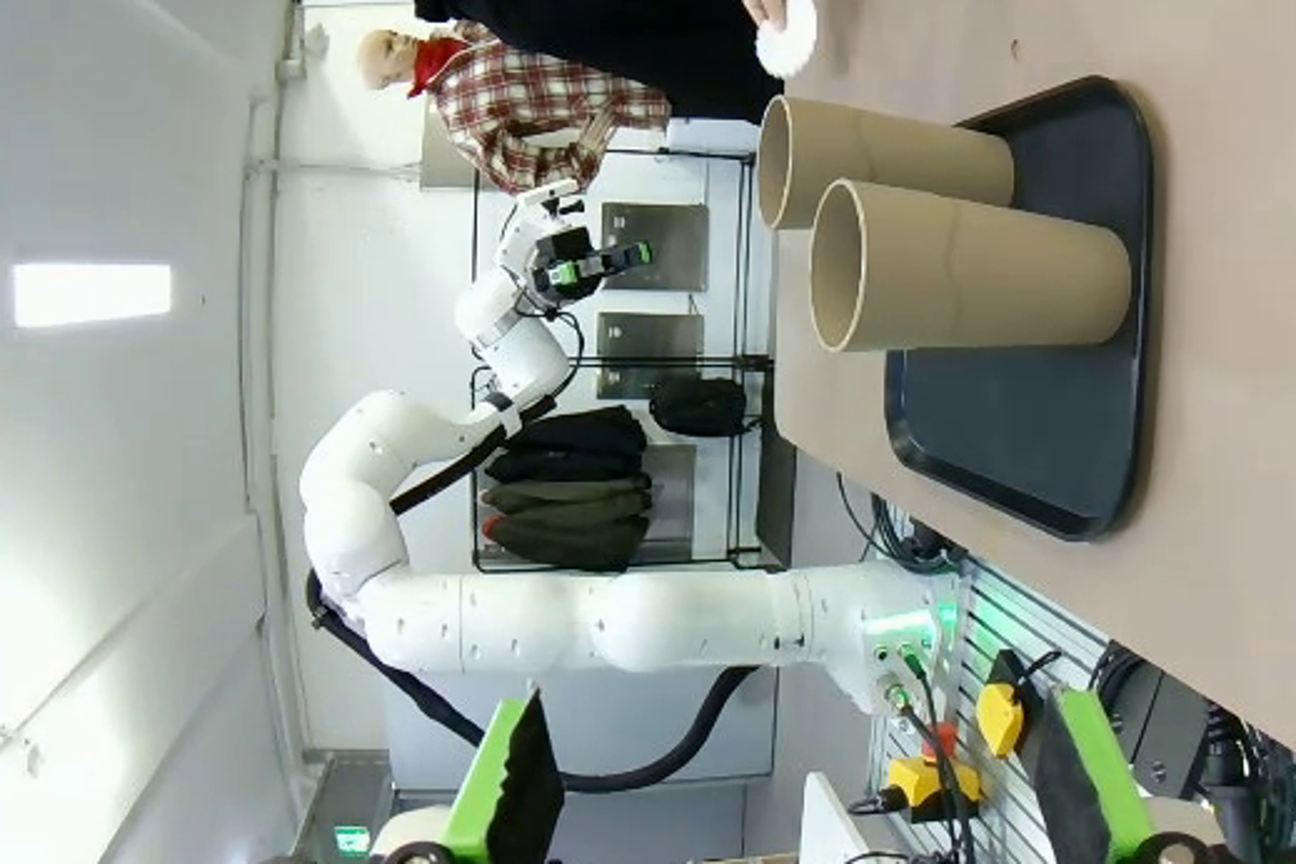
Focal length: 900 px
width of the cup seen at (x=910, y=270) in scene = 0.072 meters
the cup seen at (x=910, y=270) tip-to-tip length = 0.172 meters
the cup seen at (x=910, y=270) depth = 0.407 meters
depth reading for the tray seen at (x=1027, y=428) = 0.564 meters
